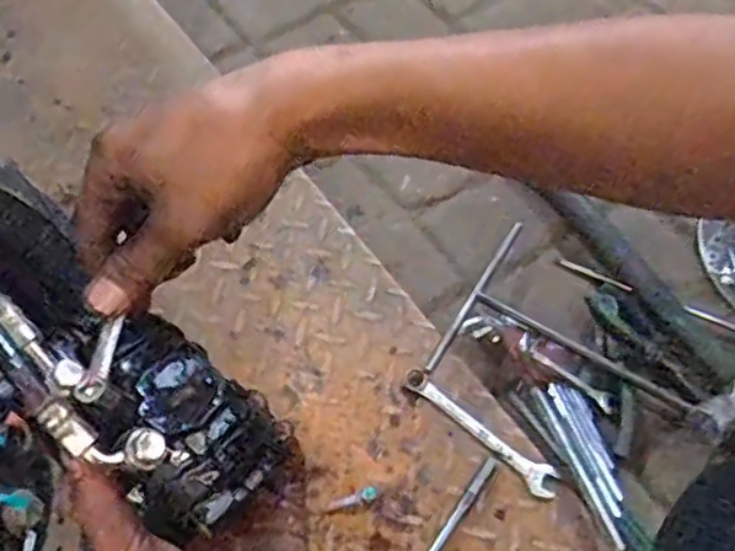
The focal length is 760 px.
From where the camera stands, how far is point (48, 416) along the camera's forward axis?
28.9 cm

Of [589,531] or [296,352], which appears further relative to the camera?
[296,352]

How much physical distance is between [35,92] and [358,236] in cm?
44.6

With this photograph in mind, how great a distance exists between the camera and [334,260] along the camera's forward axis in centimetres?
77.2

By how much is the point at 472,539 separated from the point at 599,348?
20.7 cm

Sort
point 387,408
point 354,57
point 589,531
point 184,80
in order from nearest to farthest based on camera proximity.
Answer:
1. point 354,57
2. point 589,531
3. point 387,408
4. point 184,80

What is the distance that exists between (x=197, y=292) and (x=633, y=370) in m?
0.419

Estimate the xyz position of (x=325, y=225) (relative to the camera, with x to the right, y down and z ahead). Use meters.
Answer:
(-0.044, -0.051, 0.782)

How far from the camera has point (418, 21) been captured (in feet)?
3.092

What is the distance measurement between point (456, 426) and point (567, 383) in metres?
0.105

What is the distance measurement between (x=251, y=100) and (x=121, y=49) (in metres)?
0.702

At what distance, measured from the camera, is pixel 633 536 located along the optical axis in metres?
0.611

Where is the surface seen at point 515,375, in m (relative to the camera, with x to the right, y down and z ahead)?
(0.132, 0.089, 0.675)

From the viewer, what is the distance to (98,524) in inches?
11.99

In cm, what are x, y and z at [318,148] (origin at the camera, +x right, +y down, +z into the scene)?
(-2.0, -5.2, 30.9)

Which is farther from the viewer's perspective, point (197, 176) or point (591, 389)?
point (591, 389)

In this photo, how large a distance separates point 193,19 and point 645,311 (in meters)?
0.657

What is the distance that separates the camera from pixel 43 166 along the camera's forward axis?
0.853 meters

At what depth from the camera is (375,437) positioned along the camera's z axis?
2.234 ft

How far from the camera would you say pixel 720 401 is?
25.03 inches

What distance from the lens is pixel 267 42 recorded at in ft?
3.019

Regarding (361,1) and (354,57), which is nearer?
(354,57)

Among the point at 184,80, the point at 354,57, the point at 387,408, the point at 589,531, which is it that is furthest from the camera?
the point at 184,80
